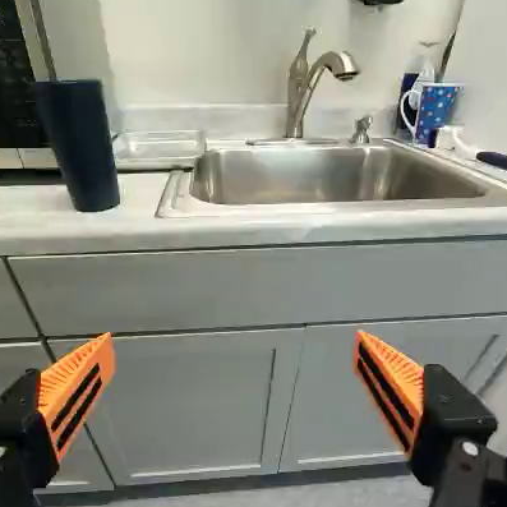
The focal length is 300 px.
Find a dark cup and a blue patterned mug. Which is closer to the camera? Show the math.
Dark cup: pixel (70, 106), depth ≈ 37.7 cm
Blue patterned mug: pixel (437, 101), depth ≈ 76.4 cm
Comparison: 37.7 < 76.4
Closer: dark cup
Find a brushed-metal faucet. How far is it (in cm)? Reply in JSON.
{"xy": [340, 63], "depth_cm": 60.4}
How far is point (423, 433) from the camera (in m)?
0.115
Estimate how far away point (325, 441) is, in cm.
77.9
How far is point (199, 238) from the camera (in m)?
0.431
